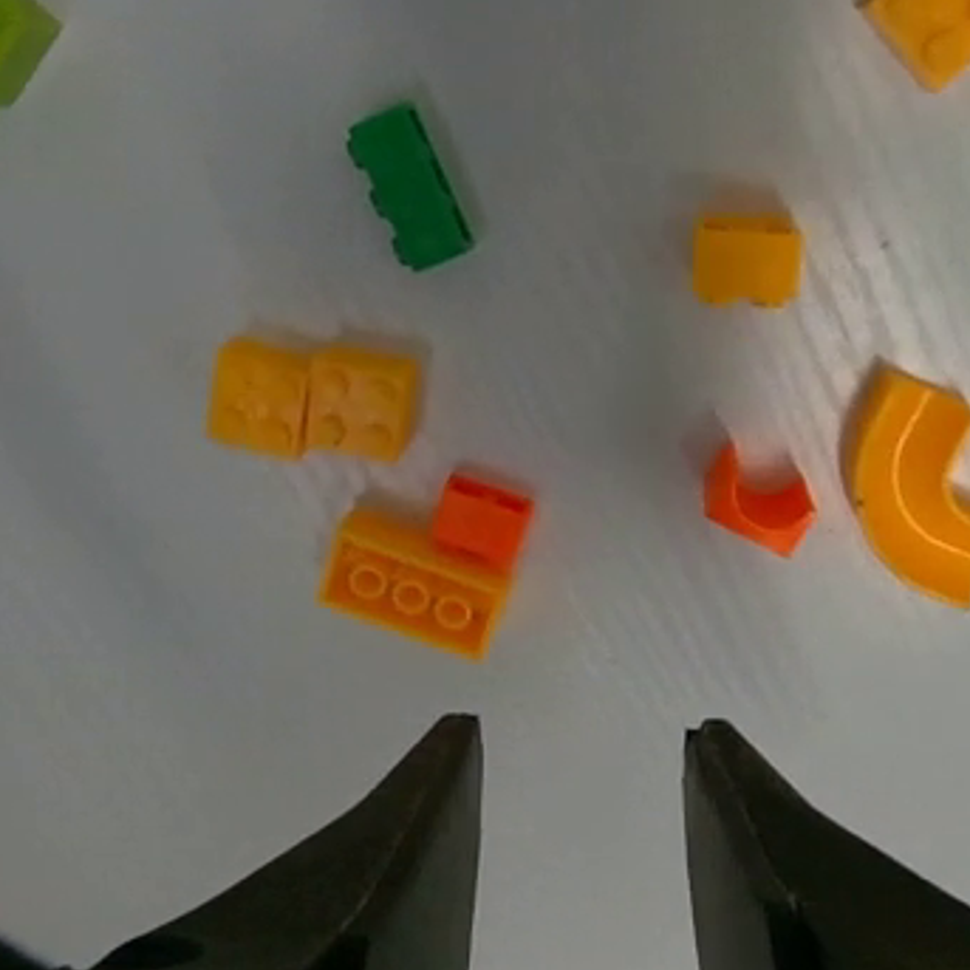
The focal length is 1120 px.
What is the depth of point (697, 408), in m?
0.190
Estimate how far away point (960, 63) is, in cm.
15.9
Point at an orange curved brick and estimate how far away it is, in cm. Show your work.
Pixel: (934, 533)
Endpoints: (886, 372), (960, 606)
Size in pixels = √((960 - 886)² + (606 - 372)²) = 245 px
Real size ≈ 4.4 cm
Distance = focal length × real size / size in pixels = 1120 × 4.4 / 245 = 20.1 cm
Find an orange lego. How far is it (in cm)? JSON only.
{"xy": [948, 4], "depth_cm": 15.5}
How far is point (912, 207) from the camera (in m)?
0.174
